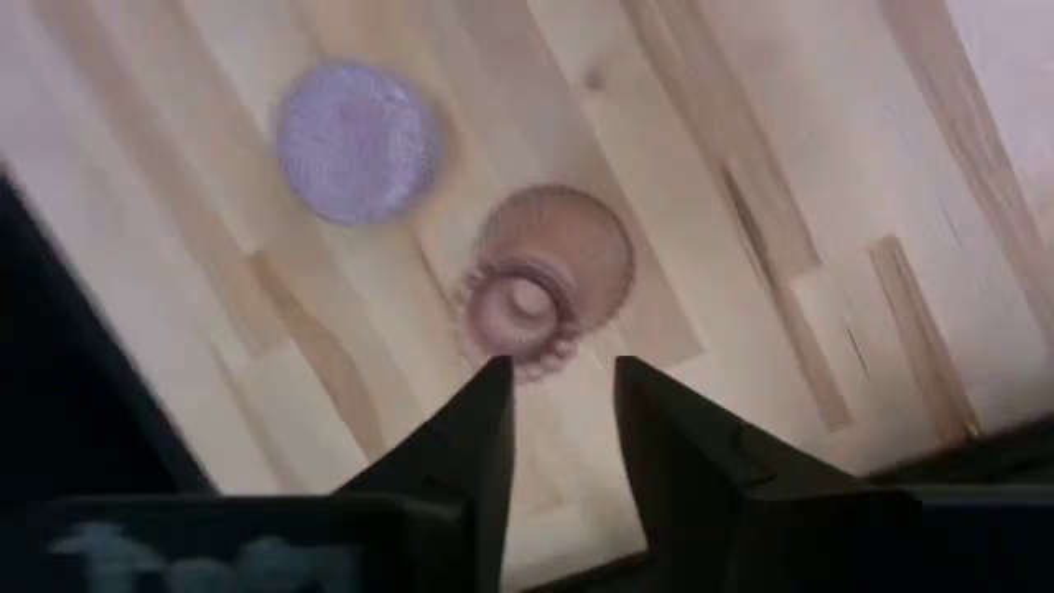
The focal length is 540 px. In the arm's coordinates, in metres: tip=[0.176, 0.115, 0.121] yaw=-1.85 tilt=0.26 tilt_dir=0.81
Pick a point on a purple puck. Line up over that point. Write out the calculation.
Purple puck: at (358, 140)
Where the gripper would land: (618, 265)
Error right in the picture ~ -0.095 m
Error up in the picture ~ 0.052 m
Picture right, in the arm's axes = (cos(yaw), sin(yaw)) = (cos(-1.85), sin(-1.85)) = (-0.276, -0.961)
Picture up, in the arm's axes = (-sin(yaw), cos(yaw)) = (0.961, -0.276)
Move = error right * picture right + error up * picture up = -0.095 * (-0.276, -0.961) + 0.052 * (0.961, -0.276) = (0.076, 0.077) m
Goal = tip + move = (0.176, 0.115) + (0.076, 0.077) = (0.252, 0.192) m
Distance to move = sqrt(0.076**2 + 0.077**2) = 0.108 m
Lined up already (within 0.02 m)? 0.108 >= 0.02, so no
